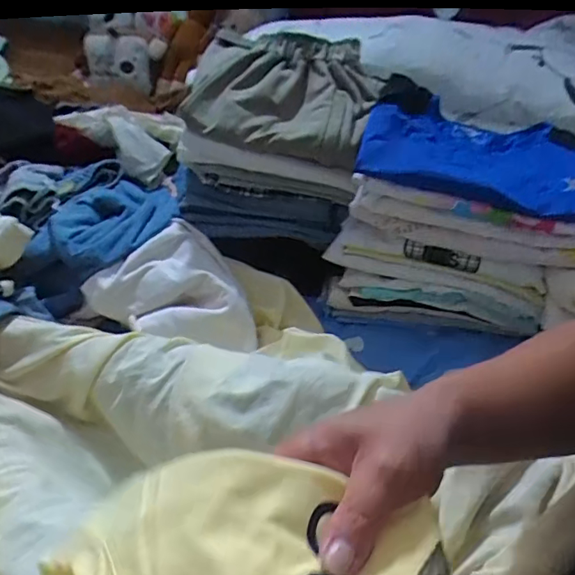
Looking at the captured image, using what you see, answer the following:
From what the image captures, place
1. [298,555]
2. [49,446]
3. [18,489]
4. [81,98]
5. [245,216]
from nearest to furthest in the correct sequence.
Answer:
[298,555] → [18,489] → [49,446] → [245,216] → [81,98]

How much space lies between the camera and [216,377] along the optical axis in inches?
20.06

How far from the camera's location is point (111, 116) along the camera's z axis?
0.866 metres

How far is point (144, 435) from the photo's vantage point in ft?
1.698

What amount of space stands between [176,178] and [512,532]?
672 mm

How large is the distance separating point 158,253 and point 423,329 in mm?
376

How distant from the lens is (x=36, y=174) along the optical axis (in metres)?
0.725

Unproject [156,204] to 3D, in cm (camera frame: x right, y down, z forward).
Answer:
(-19.0, -12.1, 73.2)

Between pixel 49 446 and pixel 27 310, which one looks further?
pixel 27 310

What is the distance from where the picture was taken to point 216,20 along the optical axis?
1.179m

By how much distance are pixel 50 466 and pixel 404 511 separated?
1.388 feet

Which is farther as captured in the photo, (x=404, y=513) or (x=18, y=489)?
(x=18, y=489)

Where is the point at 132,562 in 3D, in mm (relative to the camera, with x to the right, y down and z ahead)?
(-74, 132, 241)

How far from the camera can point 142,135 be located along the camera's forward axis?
860mm

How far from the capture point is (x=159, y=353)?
21.22 inches

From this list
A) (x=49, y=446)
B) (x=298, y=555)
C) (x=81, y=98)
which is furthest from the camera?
(x=81, y=98)

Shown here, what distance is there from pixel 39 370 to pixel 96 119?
1.584ft

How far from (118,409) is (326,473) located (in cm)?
34.1

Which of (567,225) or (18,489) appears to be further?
(567,225)

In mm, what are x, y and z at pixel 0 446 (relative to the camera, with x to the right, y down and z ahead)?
(-298, 165, 522)

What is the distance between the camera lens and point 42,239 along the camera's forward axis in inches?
26.48

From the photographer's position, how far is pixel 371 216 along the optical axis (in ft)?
2.018

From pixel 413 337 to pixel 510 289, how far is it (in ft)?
0.488
